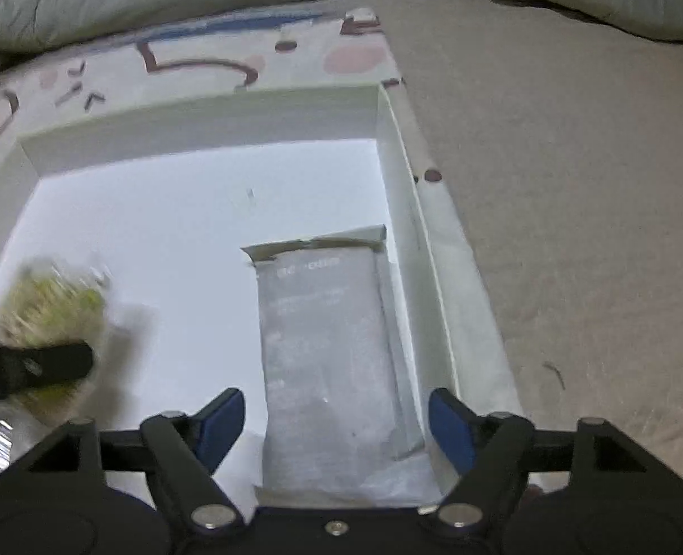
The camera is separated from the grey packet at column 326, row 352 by 0.189 m.
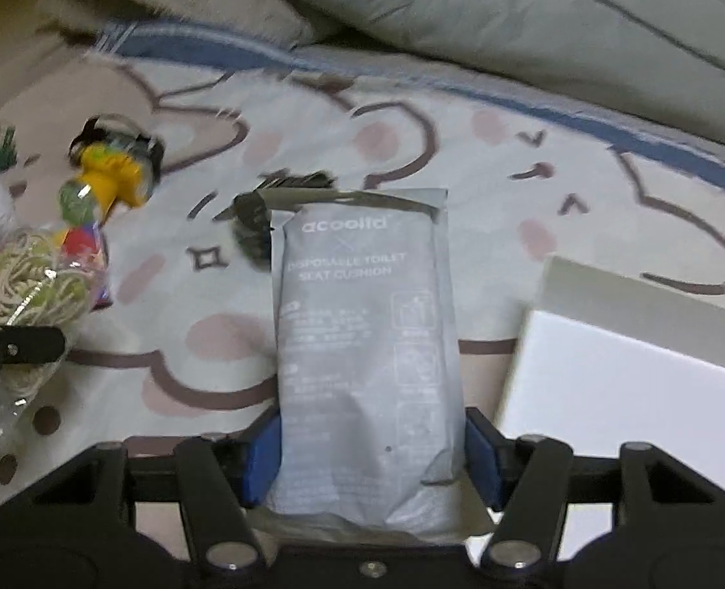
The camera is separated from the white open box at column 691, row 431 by 0.240 m.
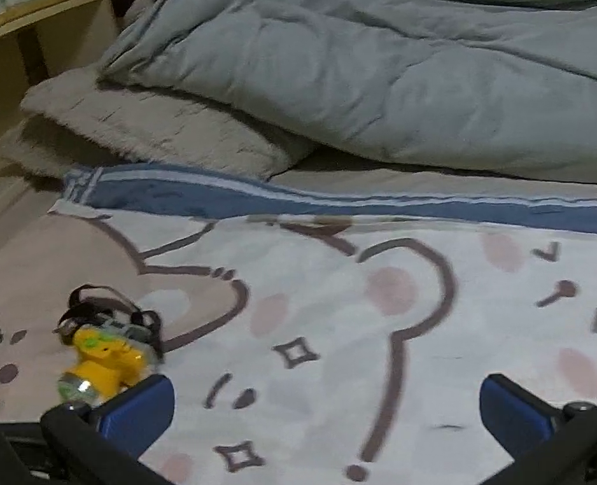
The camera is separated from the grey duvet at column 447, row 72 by 0.575 m.
